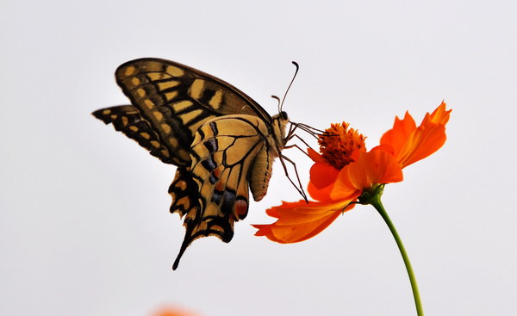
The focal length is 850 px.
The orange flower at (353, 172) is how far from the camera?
220 mm
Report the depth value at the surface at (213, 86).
276 mm
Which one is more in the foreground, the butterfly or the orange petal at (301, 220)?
the orange petal
